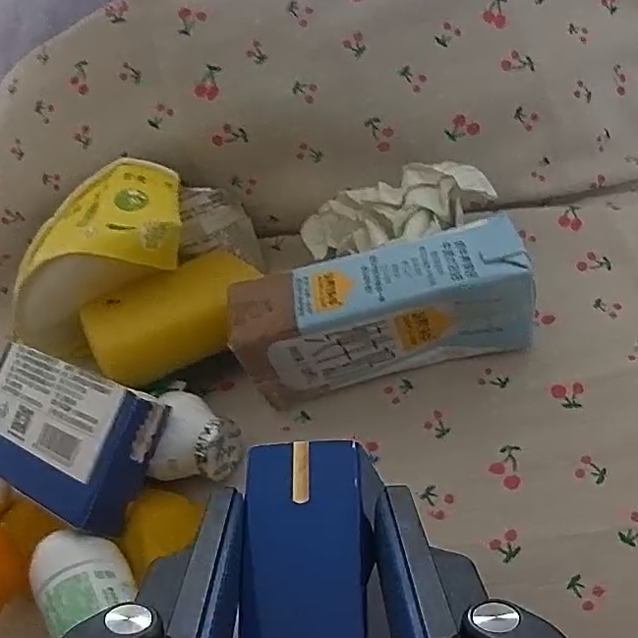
Compared with the light blue carton located at 386,307, the small dark blue carton located at 302,563 is, in distance from the camera, closer.
In this shot, the vertical image direction of the light blue carton located at 386,307 with respect to the small dark blue carton located at 302,563 is up.
